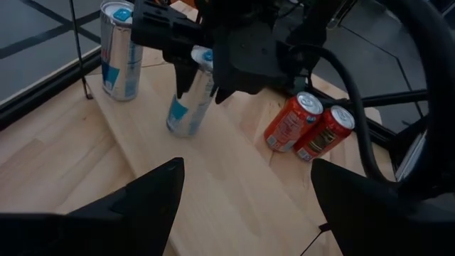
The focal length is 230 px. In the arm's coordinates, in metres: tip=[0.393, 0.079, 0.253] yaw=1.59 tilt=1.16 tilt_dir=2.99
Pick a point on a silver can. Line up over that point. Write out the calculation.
Silver can: pixel (121, 52)
Where the gripper would land: below the image
Gap right in the image ≈ -0.123 m
Gap up in the image ≈ 0.217 m
Image right, in the arm's axes = (cos(yaw), sin(yaw)) = (cos(1.59), sin(1.59)) = (-0.019, 1.000)
Image up, in the arm's axes = (-sin(yaw), cos(yaw)) = (-1.000, -0.019)
Move = gap right × image right + gap up × image up = -0.123 × (-0.019, 1.000) + 0.217 × (-1.000, -0.019) = (-0.215, -0.127) m
New position = tip + move = (0.393, 0.079) + (-0.215, -0.127) = (0.178, -0.048) m
Distance to move = √((-0.215)² + (-0.127)²) = 0.250 m
Already lined up (within 0.02 m)? 0.250 ≥ 0.02, so no
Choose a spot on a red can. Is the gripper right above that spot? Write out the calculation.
Red can: pixel (299, 116)
Where the gripper would land: below the image
Gap right in the image ≈ 0.170 m
Gap up in the image ≈ 0.237 m
Image right, in the arm's axes = (cos(yaw), sin(yaw)) = (cos(1.59), sin(1.59)) = (-0.019, 1.000)
Image up, in the arm's axes = (-sin(yaw), cos(yaw)) = (-1.000, -0.019)
Move = gap right × image right + gap up × image up = 0.170 × (-0.019, 1.000) + 0.237 × (-1.000, -0.019) = (-0.240, 0.165) m
New position = tip + move = (0.393, 0.079) + (-0.240, 0.165) = (0.153, 0.244) m
Distance to move = √((-0.240)² + 0.165²) = 0.291 m
Lined up (within 0.02 m)? 0.291 ≥ 0.02, so no
